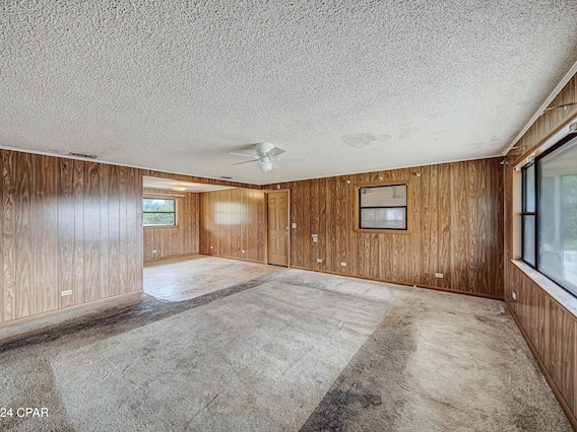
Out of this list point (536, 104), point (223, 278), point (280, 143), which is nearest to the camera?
point (536, 104)

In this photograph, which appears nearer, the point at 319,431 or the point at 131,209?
the point at 319,431

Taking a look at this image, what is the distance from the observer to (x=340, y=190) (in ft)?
18.4

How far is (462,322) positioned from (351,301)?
149 centimetres

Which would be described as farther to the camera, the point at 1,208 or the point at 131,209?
the point at 131,209

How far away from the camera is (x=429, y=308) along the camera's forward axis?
3.44 metres

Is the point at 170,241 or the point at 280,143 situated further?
the point at 170,241

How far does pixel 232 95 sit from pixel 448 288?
4.64m

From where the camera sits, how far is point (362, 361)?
2.25 meters

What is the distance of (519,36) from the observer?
3.95 feet

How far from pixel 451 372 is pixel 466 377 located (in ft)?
0.36

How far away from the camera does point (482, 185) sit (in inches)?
153

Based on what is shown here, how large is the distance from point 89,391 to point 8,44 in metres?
2.40

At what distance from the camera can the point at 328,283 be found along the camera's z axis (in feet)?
16.2

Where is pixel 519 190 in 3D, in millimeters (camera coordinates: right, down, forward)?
(3130, -350, 3039)

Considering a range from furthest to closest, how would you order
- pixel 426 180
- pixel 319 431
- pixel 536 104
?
1. pixel 426 180
2. pixel 536 104
3. pixel 319 431

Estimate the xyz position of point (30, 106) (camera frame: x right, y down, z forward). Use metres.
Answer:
(-2.15, -0.92, 2.14)

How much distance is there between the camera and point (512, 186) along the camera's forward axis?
3074mm

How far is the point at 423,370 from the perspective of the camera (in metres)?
2.08

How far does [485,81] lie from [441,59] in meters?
0.54

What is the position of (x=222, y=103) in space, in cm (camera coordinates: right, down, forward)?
(-54, -94, 204)

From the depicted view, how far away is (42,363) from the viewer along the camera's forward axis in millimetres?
2416

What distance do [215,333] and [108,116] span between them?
99.9 inches
